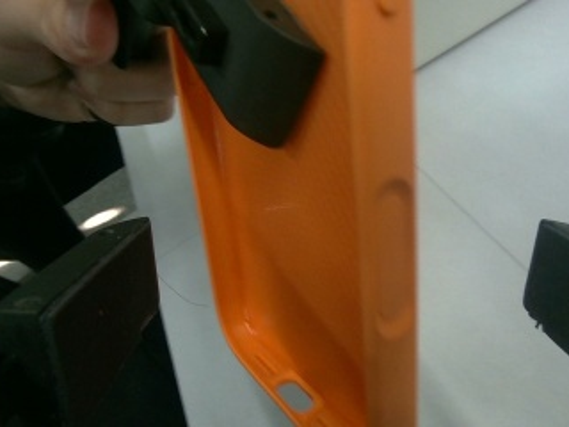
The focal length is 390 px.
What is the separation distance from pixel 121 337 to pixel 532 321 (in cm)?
18.5

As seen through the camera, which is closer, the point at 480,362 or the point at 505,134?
the point at 480,362

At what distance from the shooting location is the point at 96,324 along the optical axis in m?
0.07

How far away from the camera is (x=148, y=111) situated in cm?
17.2

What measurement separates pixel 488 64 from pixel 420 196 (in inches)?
4.80

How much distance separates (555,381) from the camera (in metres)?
0.16

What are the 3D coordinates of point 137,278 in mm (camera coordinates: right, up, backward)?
(-31, -14, -84)

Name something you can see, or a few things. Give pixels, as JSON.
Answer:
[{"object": "case", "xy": [310, 232]}]

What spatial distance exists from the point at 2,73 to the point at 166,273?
161mm

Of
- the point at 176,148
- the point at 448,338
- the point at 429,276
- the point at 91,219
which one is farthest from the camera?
the point at 91,219

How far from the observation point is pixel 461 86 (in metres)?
0.27

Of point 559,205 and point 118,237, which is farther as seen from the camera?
point 559,205

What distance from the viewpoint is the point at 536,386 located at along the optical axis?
165 millimetres

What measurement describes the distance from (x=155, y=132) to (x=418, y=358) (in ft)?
1.04

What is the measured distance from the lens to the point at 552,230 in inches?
3.07

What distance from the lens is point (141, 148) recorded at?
0.38 m

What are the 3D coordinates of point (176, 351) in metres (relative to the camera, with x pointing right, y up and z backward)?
(-0.068, -0.088, -0.248)

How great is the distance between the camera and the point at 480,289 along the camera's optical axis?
19.6 centimetres
